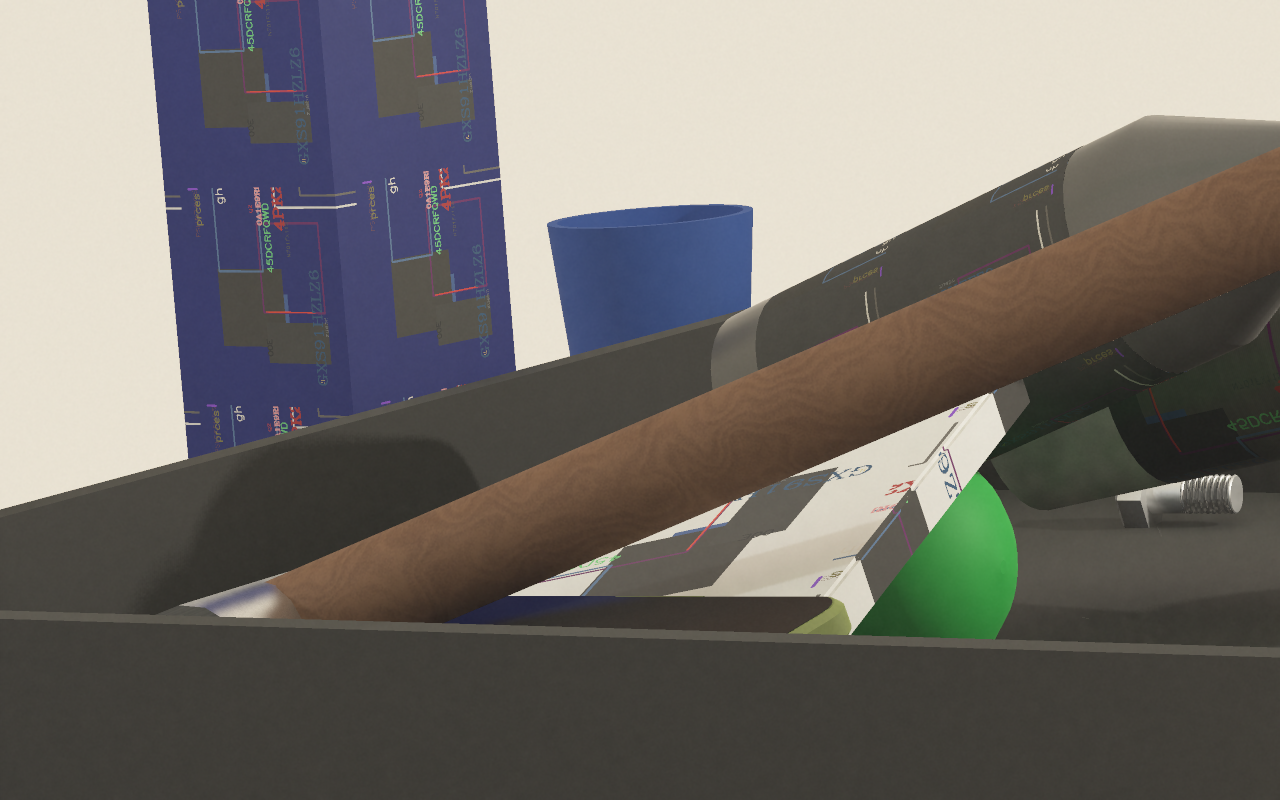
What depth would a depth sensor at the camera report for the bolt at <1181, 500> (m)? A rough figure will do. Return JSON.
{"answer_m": 1.4}
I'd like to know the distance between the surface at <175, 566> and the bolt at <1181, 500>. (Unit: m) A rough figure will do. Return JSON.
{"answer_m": 0.4}
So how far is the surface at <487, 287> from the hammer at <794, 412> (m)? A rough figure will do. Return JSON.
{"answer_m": 0.3}
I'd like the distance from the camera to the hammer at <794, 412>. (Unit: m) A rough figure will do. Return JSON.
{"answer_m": 1.1}
